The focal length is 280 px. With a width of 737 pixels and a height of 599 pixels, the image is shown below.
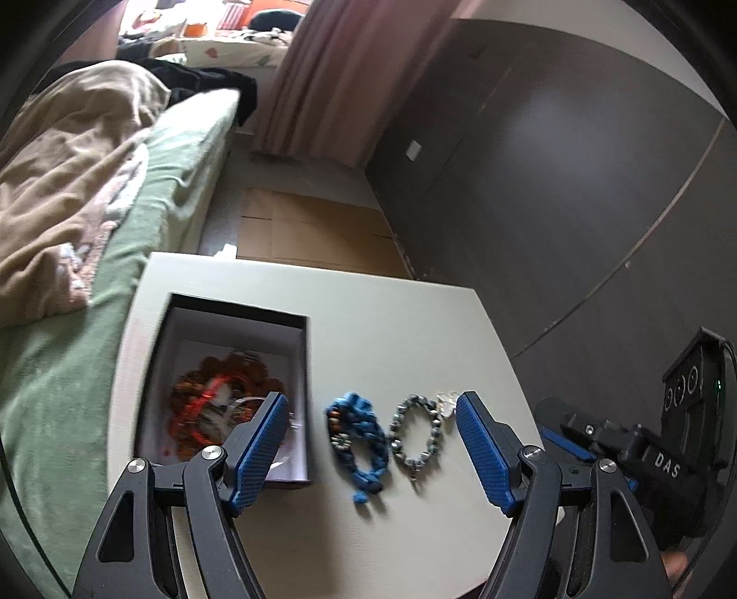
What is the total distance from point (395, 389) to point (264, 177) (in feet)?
4.288

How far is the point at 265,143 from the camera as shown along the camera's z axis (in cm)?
120.6

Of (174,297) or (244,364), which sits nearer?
(174,297)

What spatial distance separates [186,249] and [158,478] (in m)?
0.582

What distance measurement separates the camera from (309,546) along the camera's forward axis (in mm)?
149

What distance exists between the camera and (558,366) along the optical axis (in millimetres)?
584

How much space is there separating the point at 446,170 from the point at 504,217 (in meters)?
0.368

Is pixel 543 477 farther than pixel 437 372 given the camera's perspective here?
No

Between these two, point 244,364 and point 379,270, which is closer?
point 244,364

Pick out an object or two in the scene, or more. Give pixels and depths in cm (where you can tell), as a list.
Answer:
- grey bead bracelet (415,433)
- tan blanket (69,184)
- blue braided bracelet (359,438)
- white table (392,332): 30.4 cm
- black box (300,368): 18.3 cm
- dark wall (553,161): 57.1 cm

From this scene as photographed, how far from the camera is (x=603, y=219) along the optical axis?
470mm

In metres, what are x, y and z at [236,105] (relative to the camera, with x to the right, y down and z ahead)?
(-0.489, -0.778, 0.722)

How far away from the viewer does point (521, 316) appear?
695mm

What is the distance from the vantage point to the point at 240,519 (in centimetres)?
14.3

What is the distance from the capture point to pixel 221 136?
0.632m

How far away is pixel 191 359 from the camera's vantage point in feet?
0.630

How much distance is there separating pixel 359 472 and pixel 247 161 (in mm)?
1526

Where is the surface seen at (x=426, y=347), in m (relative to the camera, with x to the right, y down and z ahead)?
(0.063, 0.031, 0.312)
